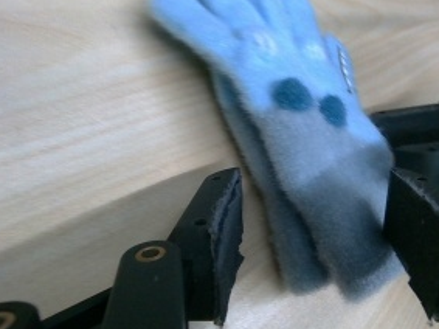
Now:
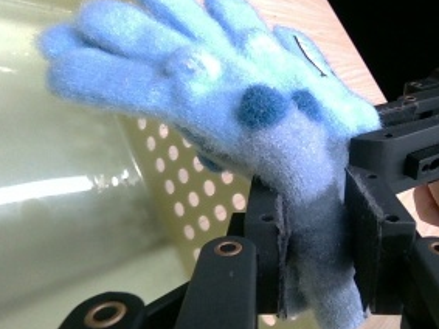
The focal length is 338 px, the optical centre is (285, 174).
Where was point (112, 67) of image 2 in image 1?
moved
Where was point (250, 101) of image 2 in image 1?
moved
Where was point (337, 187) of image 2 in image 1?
moved
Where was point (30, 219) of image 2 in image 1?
out of view
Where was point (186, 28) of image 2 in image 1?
moved
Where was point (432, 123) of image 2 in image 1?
moved
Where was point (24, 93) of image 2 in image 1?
out of view
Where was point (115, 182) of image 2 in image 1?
out of view
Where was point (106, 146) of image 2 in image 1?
out of view
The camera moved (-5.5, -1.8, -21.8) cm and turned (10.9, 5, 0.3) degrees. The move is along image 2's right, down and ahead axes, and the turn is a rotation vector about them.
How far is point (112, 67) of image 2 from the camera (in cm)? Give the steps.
In image 1: it moved, so can't triangulate
Estimated depth ~ 8.3 cm
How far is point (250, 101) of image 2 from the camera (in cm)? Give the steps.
In image 1: it moved, so can't triangulate
Estimated depth ~ 8.9 cm
